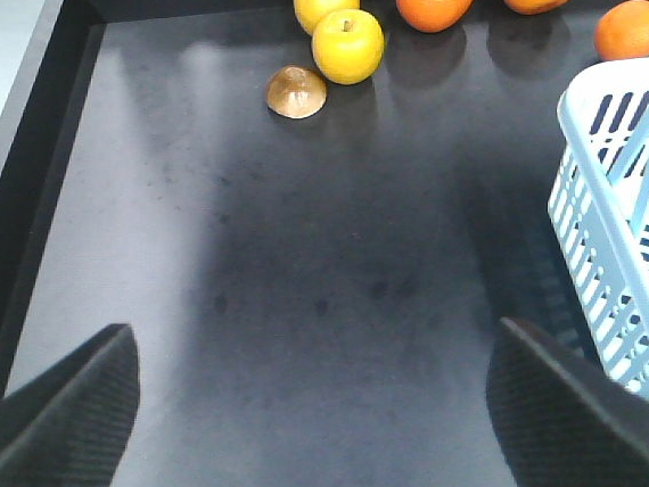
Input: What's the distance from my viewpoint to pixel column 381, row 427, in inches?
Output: 17.3 in
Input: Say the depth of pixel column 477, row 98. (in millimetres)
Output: 622 mm
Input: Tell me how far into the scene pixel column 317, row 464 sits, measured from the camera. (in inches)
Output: 16.8 in
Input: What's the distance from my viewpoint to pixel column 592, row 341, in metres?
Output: 0.462 m
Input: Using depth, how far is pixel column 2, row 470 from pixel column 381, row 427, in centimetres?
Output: 39.2 cm
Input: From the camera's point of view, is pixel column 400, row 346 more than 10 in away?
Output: yes
